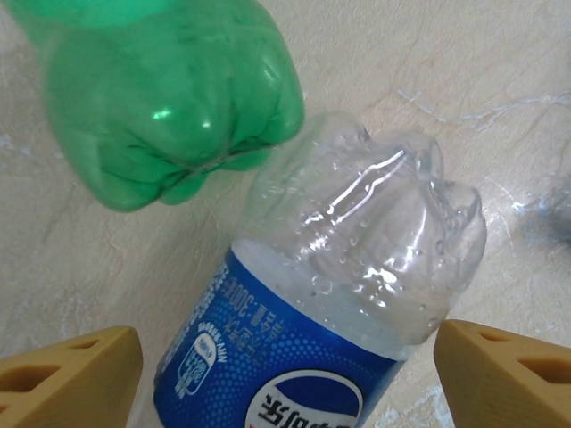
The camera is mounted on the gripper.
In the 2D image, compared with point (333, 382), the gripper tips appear higher.
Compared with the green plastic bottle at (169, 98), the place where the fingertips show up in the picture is lower.
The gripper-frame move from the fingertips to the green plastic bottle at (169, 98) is 3 cm left, 6 cm up and 1 cm forward.
